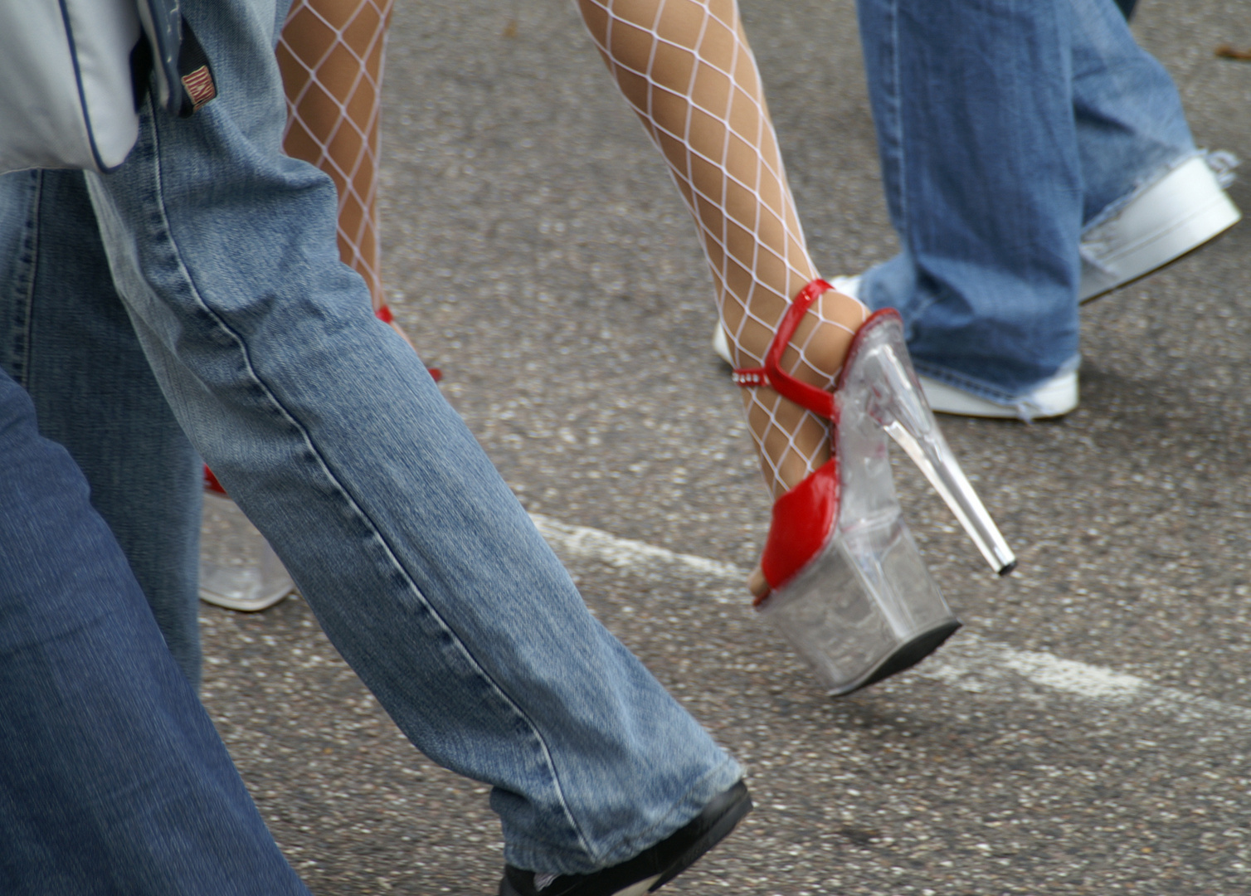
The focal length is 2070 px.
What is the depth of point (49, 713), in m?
0.916
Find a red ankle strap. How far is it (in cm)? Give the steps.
Location: (775, 358)
Edges: (787, 398), (800, 289)
Apparent size = sqrt((800 - 787)^2 + (398 - 289)^2) = 110 px
True size ≈ 6.5 cm
Depth = focal length * true size / apparent size = 2070 * 6.5 / 110 = 122.3 cm
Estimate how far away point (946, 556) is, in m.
1.473
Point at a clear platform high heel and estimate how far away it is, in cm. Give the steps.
Location: (859, 513)
Edges: (829, 284), (866, 682)
Apparent size = sqrt((866 - 829)^2 + (682 - 284)^2) = 400 px
True size ≈ 23.9 cm
Depth = focal length * true size / apparent size = 2070 * 23.9 / 400 = 123.7 cm
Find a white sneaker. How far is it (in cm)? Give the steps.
Location: (1157, 226)
Edges: (1078, 288), (1236, 163)
Apparent size = sqrt((1236 - 1078)^2 + (288 - 163)^2) = 201 px
True size ≈ 15.7 cm
Depth = focal length * true size / apparent size = 2070 * 15.7 / 201 = 161.7 cm
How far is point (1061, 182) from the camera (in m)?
1.594
